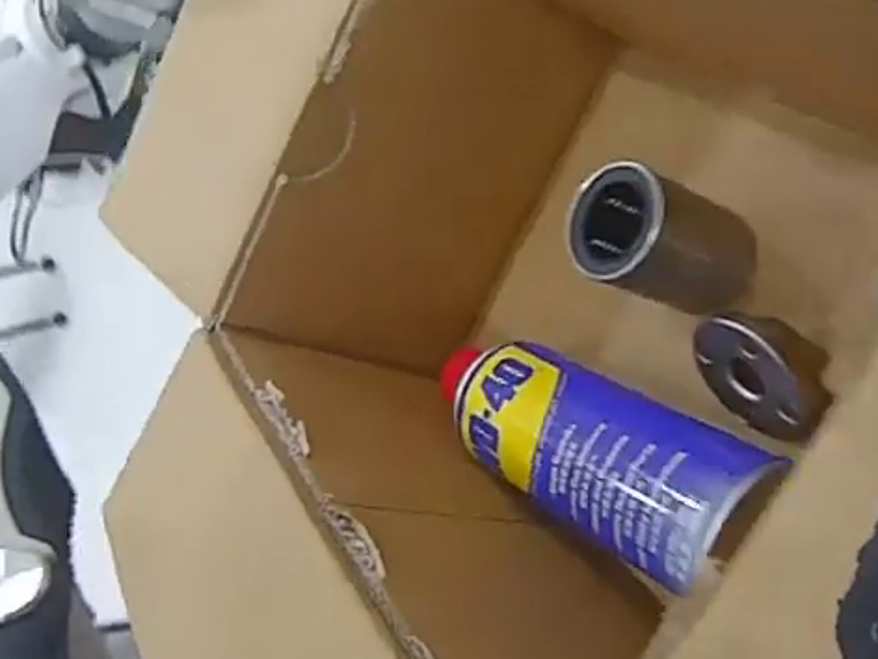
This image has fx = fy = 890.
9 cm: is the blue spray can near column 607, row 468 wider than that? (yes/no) No
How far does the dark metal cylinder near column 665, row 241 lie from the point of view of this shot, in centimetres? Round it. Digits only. 35
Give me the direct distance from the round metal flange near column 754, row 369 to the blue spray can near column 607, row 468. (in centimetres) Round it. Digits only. 7
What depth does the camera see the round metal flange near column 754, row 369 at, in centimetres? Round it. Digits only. 35
